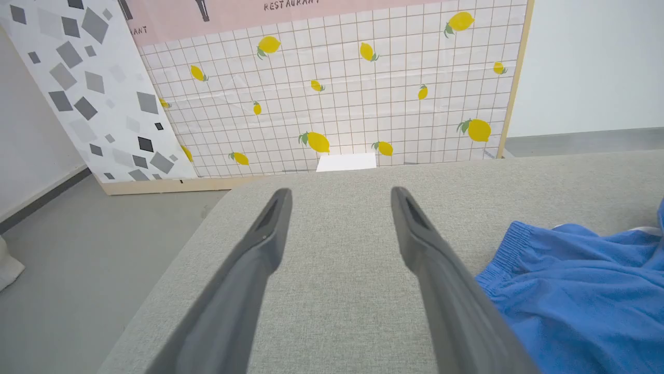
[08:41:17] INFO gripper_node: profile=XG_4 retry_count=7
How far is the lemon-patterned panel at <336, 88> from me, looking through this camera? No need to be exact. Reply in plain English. Approximately 854 mm.
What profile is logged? The logged profile is XG_4.
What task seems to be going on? The gripper seems to be getting ready to pick up or fold a piece of clothing.
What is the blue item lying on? The grey fabric-like surface.
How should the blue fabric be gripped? Pinch an edge gently and lift slowly.
